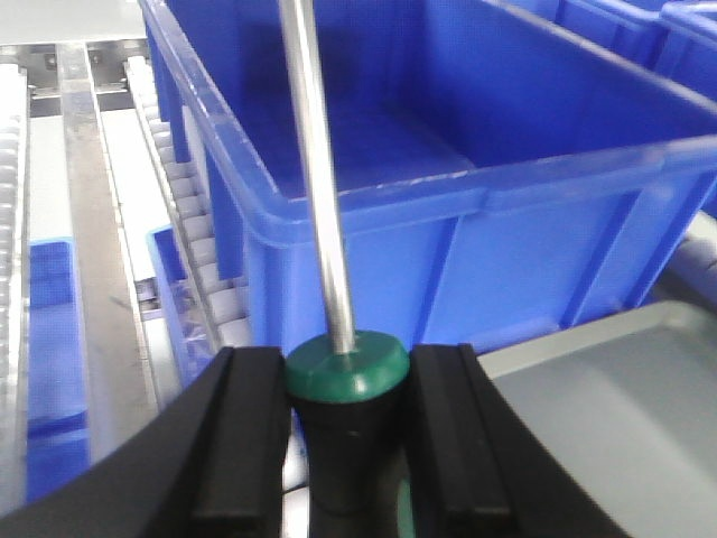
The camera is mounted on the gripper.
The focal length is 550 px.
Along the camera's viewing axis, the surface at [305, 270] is 11.9 in out.
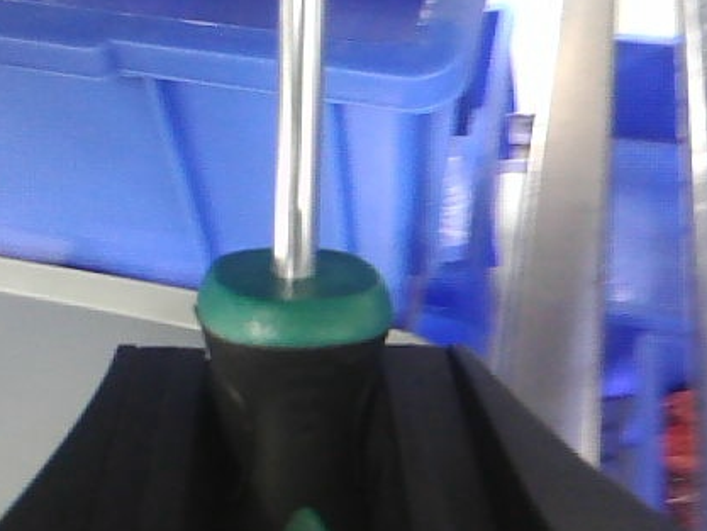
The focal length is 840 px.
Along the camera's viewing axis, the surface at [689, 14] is 24.1 in out.
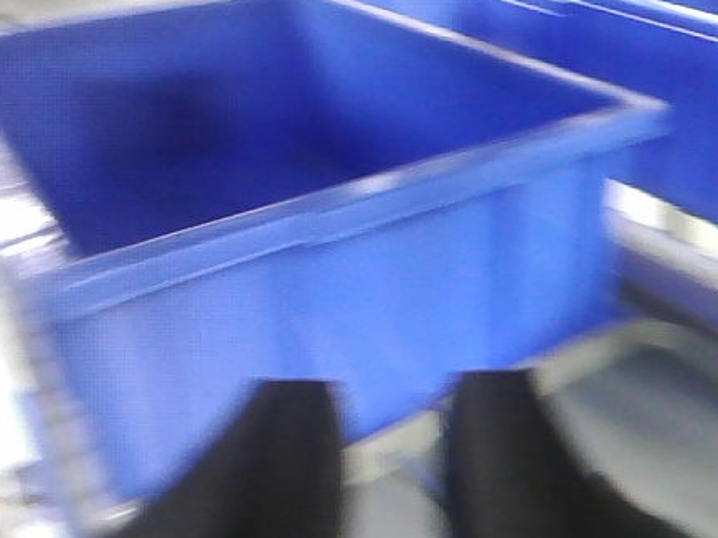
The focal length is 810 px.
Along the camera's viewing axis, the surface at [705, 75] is 24.6 in out.
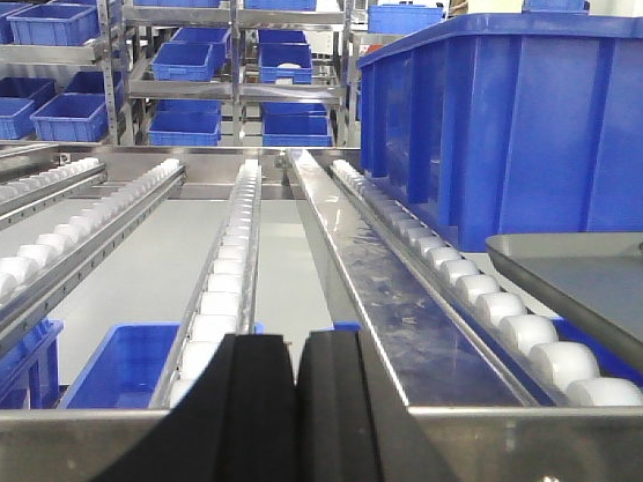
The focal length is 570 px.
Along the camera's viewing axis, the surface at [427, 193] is 21.6 in out.
